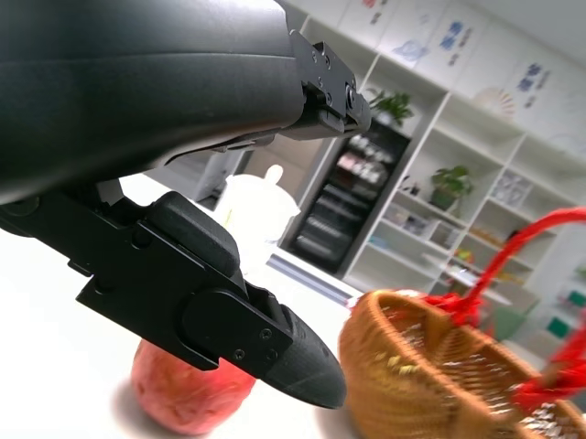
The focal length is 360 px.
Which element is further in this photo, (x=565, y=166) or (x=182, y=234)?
(x=565, y=166)

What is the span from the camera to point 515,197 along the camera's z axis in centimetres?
362.4

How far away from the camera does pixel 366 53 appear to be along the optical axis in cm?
333.6

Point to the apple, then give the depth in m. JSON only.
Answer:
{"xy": [188, 402], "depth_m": 0.202}

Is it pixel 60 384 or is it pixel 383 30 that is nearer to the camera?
pixel 60 384

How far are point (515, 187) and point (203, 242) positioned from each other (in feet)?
13.631

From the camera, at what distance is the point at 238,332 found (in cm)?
10.6

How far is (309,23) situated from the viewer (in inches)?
130.44

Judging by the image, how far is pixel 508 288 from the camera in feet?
11.183

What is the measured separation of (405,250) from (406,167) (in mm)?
797

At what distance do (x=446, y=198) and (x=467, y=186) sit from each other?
0.810ft

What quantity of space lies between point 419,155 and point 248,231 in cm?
341.4

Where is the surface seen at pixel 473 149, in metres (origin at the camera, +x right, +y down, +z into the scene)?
(1.698, -0.677, 3.487)

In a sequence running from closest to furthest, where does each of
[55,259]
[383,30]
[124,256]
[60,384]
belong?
[124,256]
[60,384]
[55,259]
[383,30]

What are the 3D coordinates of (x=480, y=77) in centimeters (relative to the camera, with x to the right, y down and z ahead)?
(165.9, -129.8, 327.8)

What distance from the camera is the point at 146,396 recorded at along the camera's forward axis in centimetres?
20.7

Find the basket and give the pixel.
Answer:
(421,367)

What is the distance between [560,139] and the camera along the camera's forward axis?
3316 millimetres

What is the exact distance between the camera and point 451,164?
140.14 inches
